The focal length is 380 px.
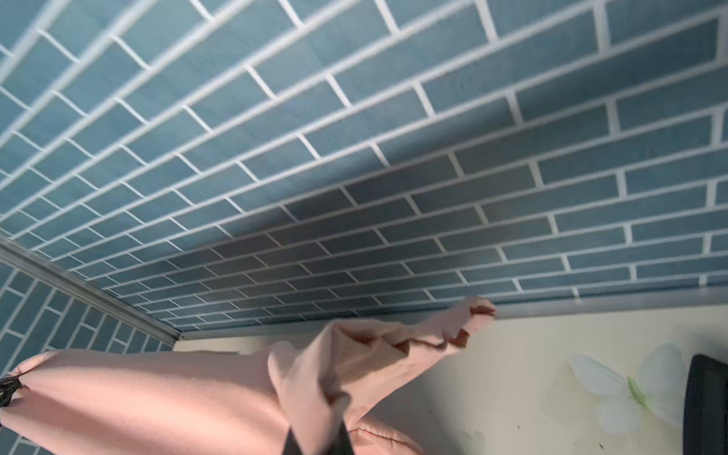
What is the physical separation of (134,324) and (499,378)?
0.80m

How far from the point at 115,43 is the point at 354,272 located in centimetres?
41.2

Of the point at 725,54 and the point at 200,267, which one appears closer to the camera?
the point at 725,54

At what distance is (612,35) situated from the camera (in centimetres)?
27.2

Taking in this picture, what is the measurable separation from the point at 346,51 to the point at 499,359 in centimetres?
43.3

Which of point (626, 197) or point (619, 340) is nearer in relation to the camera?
point (626, 197)

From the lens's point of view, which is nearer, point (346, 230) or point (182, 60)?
point (182, 60)

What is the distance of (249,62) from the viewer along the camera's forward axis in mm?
309

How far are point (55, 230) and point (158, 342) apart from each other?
416mm

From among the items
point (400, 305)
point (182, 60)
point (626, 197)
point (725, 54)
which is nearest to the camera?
point (725, 54)

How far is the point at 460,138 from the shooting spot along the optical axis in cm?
35.9

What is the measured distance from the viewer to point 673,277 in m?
0.49

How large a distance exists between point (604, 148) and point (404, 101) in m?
0.17

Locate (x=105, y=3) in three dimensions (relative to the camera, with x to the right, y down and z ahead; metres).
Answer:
(-0.211, -0.171, 0.273)

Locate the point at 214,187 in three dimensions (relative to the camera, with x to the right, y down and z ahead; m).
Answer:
(-0.193, -0.048, 0.461)

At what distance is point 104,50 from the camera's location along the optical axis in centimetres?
31.0

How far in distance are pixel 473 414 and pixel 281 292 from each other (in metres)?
0.35

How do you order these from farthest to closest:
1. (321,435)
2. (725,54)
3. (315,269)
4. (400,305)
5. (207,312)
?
1. (207,312)
2. (400,305)
3. (315,269)
4. (725,54)
5. (321,435)

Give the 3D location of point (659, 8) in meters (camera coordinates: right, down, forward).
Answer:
(0.180, -0.129, 0.256)

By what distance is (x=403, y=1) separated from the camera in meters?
0.26

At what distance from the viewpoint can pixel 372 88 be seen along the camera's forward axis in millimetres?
324

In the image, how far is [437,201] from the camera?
0.43 m

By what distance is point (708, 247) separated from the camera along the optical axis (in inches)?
17.02
